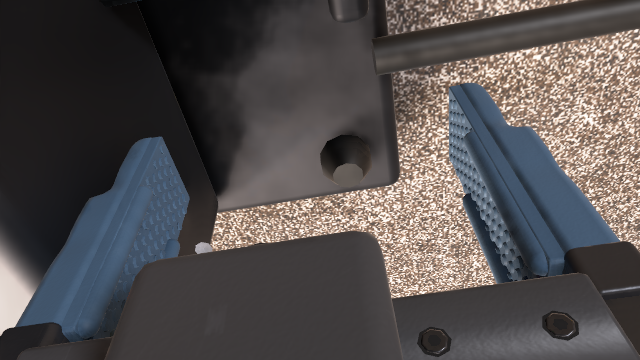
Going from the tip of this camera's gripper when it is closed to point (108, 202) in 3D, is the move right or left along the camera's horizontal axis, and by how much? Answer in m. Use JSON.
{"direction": "left", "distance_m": 0.054}

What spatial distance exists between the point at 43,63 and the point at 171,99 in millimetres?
89

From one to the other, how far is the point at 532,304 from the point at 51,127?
0.401ft

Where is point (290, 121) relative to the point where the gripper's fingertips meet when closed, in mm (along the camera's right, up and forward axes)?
(-12, 19, 79)

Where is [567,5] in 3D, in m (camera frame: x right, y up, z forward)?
(0.102, 0.072, 0.190)

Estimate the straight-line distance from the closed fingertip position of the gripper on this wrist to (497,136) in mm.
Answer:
63

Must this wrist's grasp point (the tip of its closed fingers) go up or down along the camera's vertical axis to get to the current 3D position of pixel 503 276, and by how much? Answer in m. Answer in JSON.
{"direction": "down", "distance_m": 0.035}

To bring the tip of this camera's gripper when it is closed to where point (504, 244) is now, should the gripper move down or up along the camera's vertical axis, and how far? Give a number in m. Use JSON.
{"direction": "down", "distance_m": 0.027}

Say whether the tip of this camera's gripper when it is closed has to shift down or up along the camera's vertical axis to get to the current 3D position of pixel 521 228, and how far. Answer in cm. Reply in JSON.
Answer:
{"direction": "down", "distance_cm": 2.2}

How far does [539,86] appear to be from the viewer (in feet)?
0.94

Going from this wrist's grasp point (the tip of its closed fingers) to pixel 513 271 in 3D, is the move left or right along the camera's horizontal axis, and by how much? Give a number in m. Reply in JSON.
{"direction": "right", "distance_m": 0.049}

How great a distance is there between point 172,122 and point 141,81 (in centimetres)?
2.9

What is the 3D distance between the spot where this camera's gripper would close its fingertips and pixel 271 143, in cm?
9.0

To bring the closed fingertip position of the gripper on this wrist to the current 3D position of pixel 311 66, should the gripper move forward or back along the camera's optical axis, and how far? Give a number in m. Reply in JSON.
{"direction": "forward", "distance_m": 0.061}

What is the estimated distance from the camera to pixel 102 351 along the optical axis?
75 mm

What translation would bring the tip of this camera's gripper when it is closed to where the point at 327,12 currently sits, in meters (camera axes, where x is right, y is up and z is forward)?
(0.007, 0.063, 0.046)

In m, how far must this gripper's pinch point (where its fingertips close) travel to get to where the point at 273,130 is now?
0.09

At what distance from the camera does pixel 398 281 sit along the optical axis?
39.3 cm

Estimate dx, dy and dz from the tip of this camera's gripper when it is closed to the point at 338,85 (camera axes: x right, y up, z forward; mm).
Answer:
(13, 35, 68)

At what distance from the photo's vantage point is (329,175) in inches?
9.49
